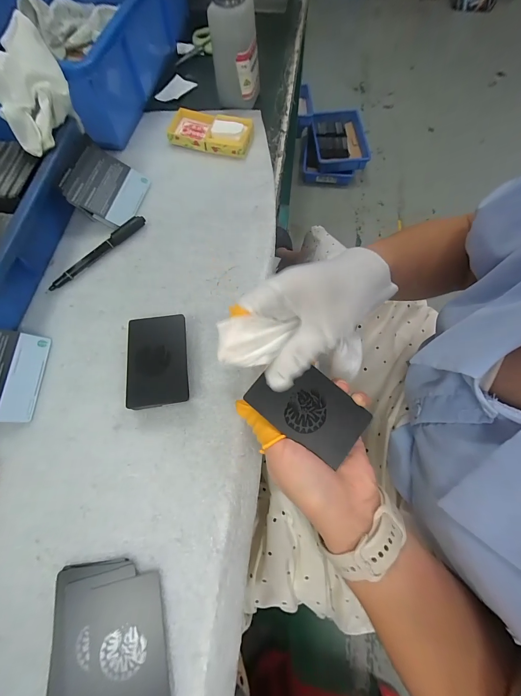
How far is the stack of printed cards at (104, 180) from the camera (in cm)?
34.6
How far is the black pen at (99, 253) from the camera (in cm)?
32.6
